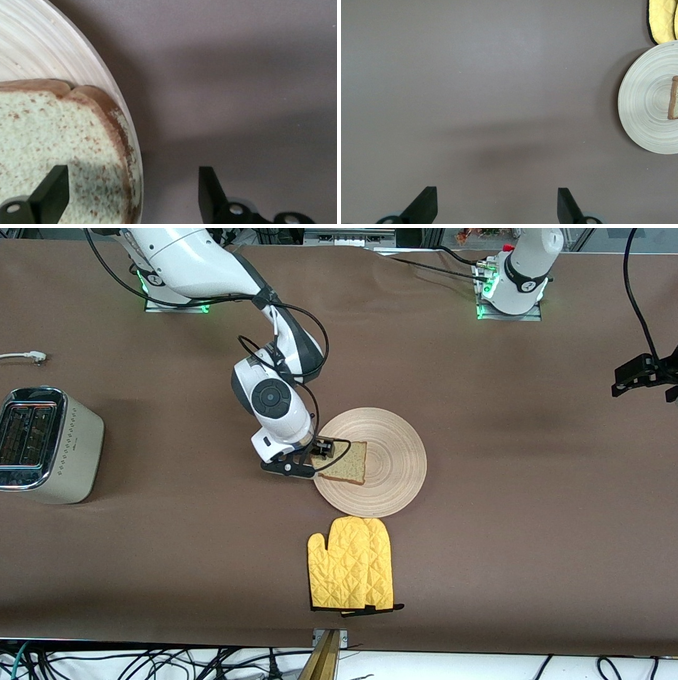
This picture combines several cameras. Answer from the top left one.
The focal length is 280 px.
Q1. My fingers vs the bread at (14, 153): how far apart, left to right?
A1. 7.4 cm left.

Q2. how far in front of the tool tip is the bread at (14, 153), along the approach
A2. Approximately 0.8 cm.

